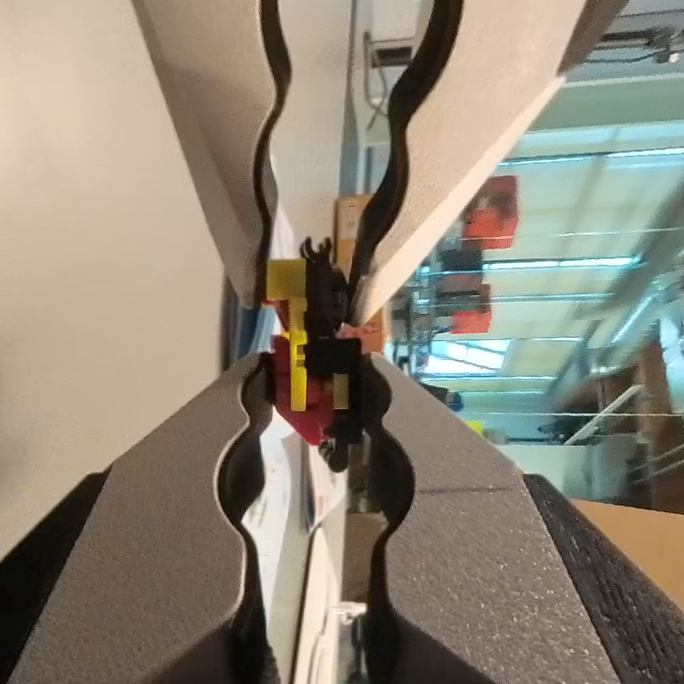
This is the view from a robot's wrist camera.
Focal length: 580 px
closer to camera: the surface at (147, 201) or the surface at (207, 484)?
The surface at (207, 484)
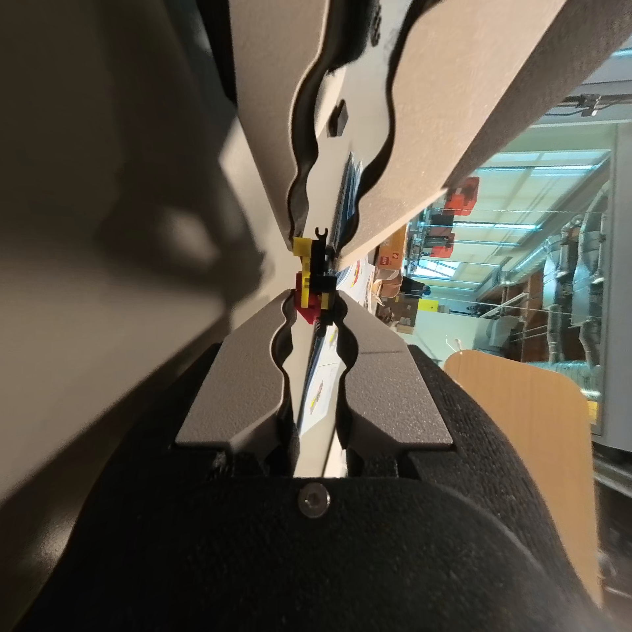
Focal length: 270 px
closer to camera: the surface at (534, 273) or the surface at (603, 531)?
The surface at (603, 531)
